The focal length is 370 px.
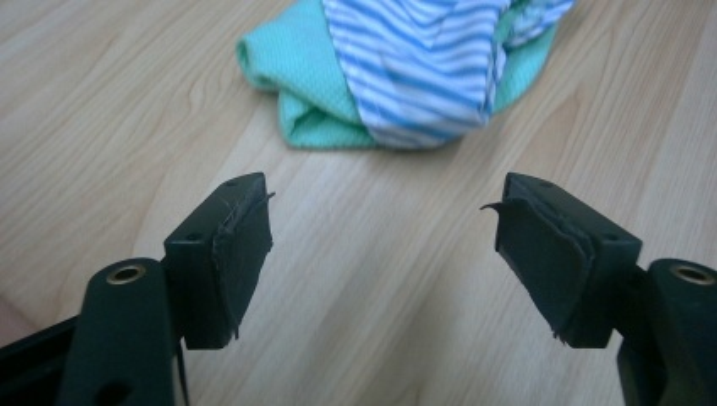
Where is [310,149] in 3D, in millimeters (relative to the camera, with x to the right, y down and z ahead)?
(-22, -24, 164)

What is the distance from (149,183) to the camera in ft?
0.531

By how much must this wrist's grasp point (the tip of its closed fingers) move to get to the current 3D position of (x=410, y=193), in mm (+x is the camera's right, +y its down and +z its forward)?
(11, -6, 39)

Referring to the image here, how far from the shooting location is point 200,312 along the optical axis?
0.243ft

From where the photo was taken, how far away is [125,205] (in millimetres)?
157

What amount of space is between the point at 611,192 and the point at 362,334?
0.113 m

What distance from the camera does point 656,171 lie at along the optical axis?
149 millimetres

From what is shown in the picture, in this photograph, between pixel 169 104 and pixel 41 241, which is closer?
pixel 41 241

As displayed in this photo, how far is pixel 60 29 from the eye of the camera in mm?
216

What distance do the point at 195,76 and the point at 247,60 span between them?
0.142ft

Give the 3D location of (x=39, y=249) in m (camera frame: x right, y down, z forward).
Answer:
(-0.132, 0.019, 0.150)

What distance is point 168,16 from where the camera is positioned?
0.215 m

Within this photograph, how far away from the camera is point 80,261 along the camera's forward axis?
0.481 ft

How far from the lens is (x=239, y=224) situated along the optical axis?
8.3 centimetres

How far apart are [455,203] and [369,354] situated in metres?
0.066

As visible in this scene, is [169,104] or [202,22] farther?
[202,22]

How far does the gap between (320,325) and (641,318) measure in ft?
0.307

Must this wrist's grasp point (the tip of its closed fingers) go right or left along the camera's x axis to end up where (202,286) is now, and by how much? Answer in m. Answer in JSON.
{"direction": "left", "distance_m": 0.041}

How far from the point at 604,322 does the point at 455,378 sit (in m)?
0.060

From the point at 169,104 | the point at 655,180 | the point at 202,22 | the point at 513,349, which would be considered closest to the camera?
the point at 513,349

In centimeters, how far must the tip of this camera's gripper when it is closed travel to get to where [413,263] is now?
3.4

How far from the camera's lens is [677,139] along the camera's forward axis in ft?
0.510

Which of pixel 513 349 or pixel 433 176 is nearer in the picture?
pixel 513 349

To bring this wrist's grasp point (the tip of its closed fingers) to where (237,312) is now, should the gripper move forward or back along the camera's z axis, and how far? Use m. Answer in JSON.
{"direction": "back", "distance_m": 0.031}

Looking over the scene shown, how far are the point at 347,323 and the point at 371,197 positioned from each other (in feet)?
0.166

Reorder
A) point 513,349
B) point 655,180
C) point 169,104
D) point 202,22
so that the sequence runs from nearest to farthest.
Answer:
point 513,349, point 655,180, point 169,104, point 202,22

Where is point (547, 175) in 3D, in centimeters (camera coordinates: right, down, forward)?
(7.8, -1.2, 15.1)
